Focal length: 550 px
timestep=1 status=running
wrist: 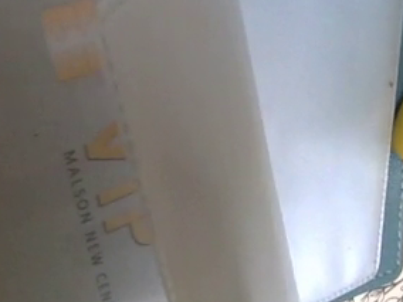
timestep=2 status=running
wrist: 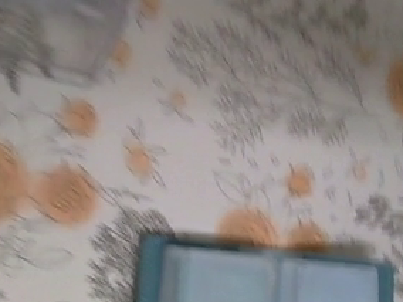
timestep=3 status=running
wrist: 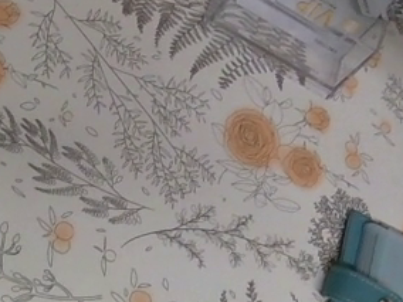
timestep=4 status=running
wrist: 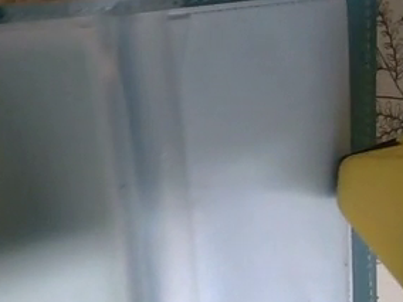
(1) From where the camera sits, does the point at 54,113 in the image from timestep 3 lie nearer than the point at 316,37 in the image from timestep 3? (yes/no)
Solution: yes
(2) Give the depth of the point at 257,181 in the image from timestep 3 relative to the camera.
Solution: about 36.2 cm
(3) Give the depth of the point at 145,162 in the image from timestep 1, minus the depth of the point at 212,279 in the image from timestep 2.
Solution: -18.5 cm
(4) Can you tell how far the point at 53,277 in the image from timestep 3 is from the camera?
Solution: about 28.8 cm
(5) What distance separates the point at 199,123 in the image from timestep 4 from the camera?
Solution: about 13.3 cm
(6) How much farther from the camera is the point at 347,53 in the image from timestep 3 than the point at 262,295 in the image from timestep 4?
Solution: 23.7 cm
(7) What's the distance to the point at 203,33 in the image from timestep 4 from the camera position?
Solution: about 13.0 cm
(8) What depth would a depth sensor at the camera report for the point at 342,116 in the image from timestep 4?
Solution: about 15.5 cm
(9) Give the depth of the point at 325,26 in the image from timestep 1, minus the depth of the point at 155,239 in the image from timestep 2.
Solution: -15.0 cm
